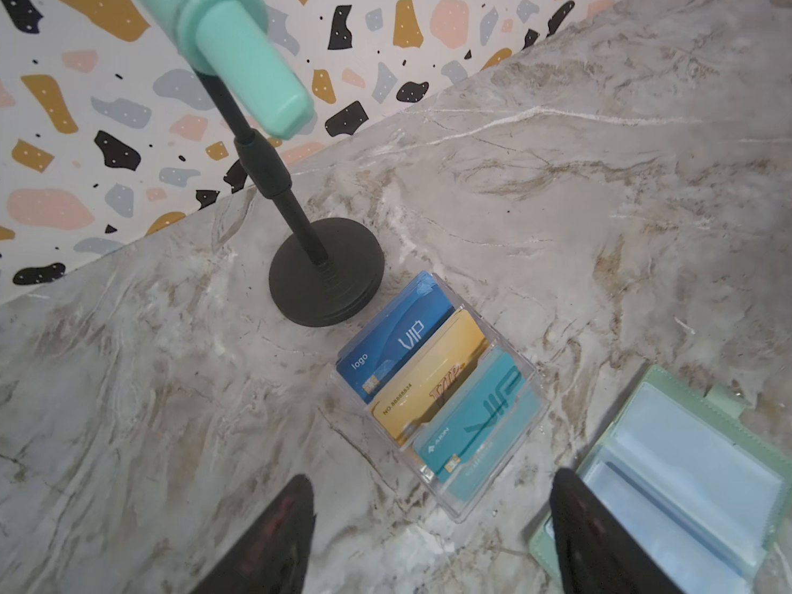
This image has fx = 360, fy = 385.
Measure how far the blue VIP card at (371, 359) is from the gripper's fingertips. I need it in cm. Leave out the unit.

15.9

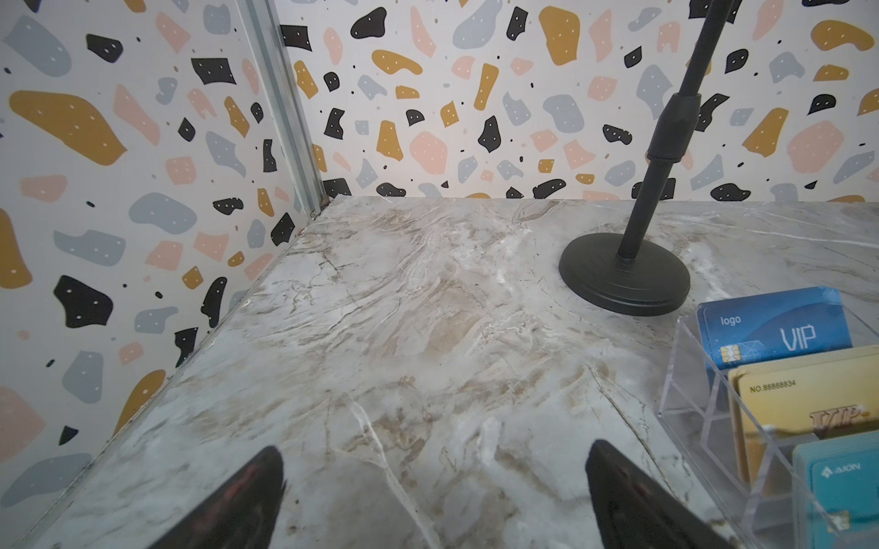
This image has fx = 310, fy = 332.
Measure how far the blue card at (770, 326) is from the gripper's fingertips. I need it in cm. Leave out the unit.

21.3

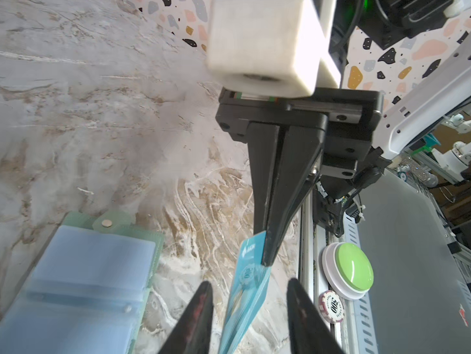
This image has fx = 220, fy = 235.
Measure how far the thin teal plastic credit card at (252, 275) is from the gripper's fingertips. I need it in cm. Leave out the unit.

3.0

